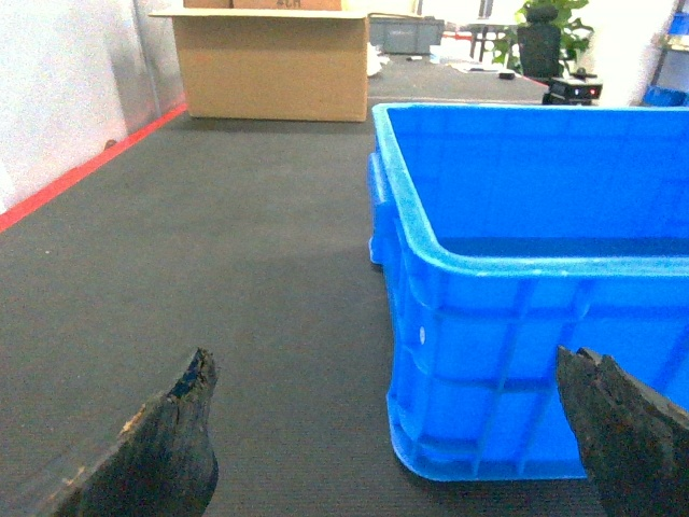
Of point (x=606, y=242) and point (x=670, y=292), the camera is closer to point (x=670, y=292).
The dark worktop at (x=216, y=248) appears at a camera distance of 534 millimetres.
Of point (x=149, y=315) and point (x=51, y=45), the one nearer the lens is point (x=149, y=315).
Looking at point (x=145, y=96) and point (x=520, y=208), the one further back is point (x=145, y=96).
A straight line from the dark worktop at (x=216, y=248) to point (x=149, y=315) would be 138 millimetres long.
The camera is separated from point (x=599, y=475) by 90 millimetres.
